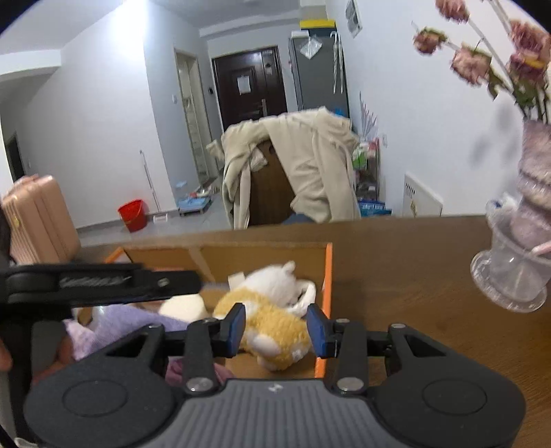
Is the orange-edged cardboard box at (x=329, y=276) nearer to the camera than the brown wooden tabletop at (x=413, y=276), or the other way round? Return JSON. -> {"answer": "orange-edged cardboard box"}
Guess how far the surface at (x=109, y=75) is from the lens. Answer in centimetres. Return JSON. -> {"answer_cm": 185.4}
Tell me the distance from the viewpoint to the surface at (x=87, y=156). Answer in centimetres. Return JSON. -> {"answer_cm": 235.3}
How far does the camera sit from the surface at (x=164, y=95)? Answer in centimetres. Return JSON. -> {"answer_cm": 231.2}
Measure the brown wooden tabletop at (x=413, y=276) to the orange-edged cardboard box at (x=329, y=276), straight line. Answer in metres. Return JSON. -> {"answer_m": 0.163}
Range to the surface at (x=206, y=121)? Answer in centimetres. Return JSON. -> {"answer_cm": 352.9}
